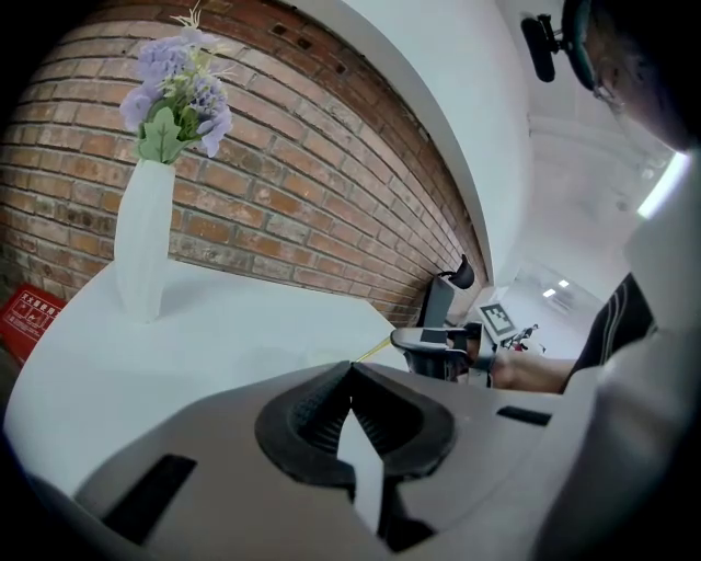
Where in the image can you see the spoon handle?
(375, 350)

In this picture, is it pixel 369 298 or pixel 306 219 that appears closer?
pixel 306 219

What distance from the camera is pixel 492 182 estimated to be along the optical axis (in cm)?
64.7

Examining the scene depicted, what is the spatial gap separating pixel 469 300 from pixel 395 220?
2115 mm

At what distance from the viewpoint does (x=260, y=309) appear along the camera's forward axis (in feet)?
1.115

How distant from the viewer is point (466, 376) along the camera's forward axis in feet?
0.627

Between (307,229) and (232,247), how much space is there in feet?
0.672

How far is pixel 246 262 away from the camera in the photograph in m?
0.401

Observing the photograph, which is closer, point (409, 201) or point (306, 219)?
point (306, 219)

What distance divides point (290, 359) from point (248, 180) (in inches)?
15.78

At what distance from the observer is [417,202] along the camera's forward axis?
630 millimetres

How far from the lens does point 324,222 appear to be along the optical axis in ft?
1.542

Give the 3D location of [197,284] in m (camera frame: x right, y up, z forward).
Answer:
(-0.334, -0.008, 0.285)

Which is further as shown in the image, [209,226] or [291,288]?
[291,288]

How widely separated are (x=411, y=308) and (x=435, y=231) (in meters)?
0.515

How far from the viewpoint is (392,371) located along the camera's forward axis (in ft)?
0.296

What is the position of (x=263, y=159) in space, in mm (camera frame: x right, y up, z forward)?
(-204, 282, 308)

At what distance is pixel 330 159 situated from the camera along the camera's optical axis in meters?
0.386
